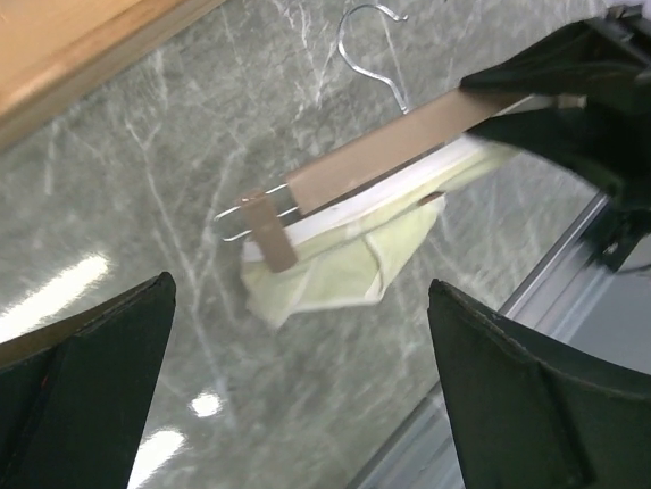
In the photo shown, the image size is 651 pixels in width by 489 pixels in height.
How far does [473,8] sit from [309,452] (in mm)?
554

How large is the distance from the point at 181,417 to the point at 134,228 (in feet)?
0.535

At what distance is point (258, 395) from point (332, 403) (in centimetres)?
7.3

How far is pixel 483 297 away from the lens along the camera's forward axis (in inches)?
20.05

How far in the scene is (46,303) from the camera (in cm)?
33.9

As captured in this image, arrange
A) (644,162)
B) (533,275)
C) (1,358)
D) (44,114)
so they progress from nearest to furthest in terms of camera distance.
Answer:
1. (1,358)
2. (644,162)
3. (44,114)
4. (533,275)

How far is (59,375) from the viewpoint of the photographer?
83mm

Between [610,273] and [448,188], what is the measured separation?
0.414 m

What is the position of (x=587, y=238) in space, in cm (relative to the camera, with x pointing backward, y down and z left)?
(-58.9, -0.8, -34.7)

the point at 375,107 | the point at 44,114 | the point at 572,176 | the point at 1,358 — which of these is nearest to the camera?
the point at 1,358

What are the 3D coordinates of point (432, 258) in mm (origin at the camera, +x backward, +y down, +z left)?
(-487, 15, -116)

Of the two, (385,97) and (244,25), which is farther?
(385,97)

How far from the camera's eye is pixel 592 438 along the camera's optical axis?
0.060 metres

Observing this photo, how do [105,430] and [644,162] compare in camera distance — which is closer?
[105,430]

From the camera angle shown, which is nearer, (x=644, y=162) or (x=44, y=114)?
(x=644, y=162)

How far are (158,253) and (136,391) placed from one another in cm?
27.5

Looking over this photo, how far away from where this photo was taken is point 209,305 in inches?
15.29

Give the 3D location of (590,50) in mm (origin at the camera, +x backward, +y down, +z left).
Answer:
(-255, -112, -153)

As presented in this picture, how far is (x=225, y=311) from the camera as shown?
15.48 inches

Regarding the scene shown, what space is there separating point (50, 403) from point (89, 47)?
32.5 cm

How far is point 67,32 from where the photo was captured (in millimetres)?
361

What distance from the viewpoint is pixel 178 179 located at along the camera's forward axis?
390mm

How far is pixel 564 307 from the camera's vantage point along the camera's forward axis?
1.826 feet
